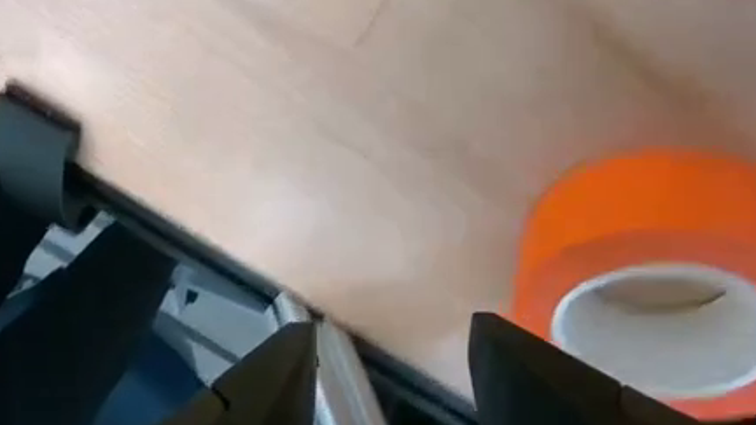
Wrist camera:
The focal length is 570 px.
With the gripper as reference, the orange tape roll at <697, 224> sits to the right.
